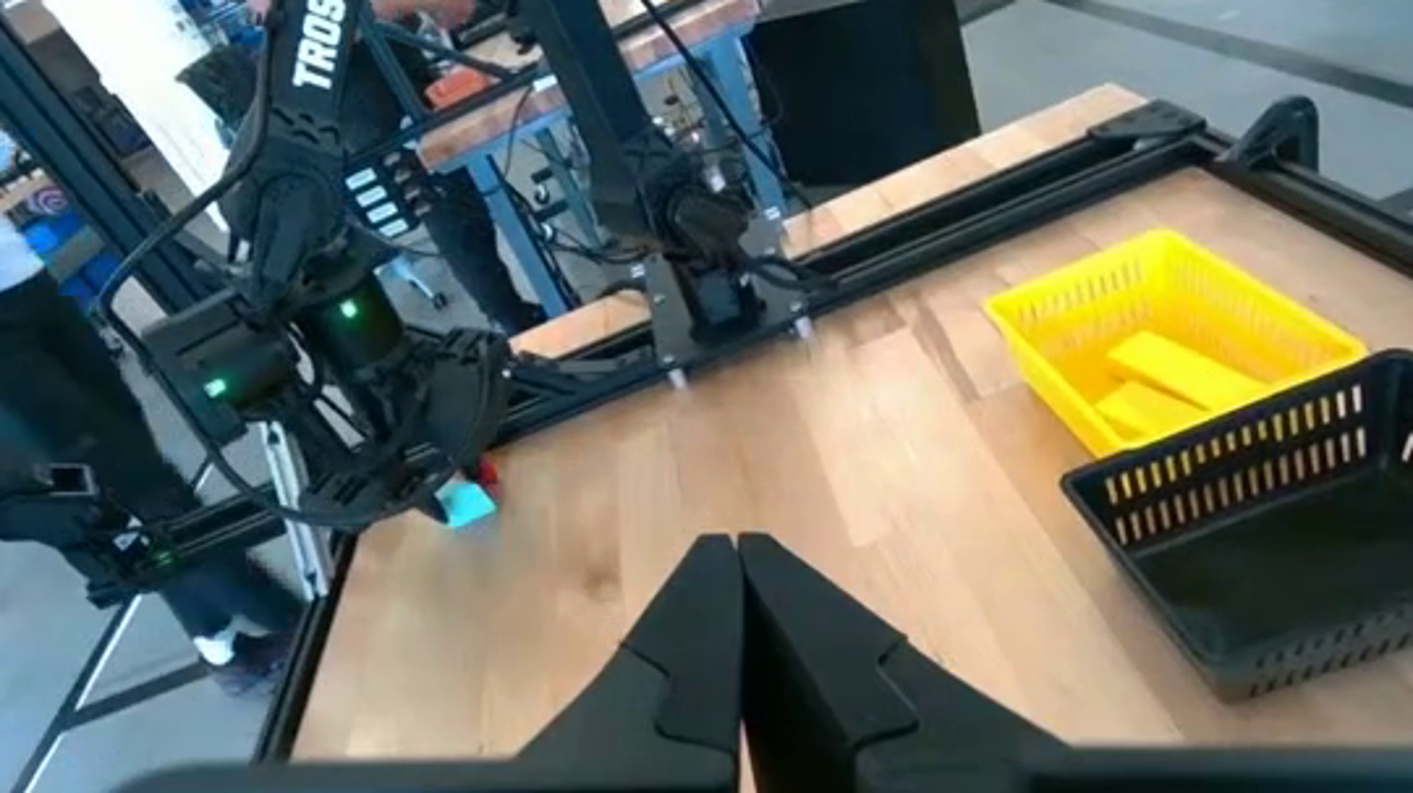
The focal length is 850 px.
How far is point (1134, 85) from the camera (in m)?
2.479
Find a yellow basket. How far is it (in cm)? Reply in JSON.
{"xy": [1155, 286], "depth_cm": 49.1}
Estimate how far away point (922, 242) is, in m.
0.661
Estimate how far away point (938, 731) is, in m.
0.060
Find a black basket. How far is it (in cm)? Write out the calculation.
Position in the image: (1296, 524)
Endpoints: (1264, 400), (1365, 662)
Size in the image = sqrt((1365 - 1264)**2 + (662 - 400)**2) = 281 px
Real size ~ 11.3 cm
Depth = focal length * real size / size in the image = 850 * 11.3 / 281 = 34.2 cm
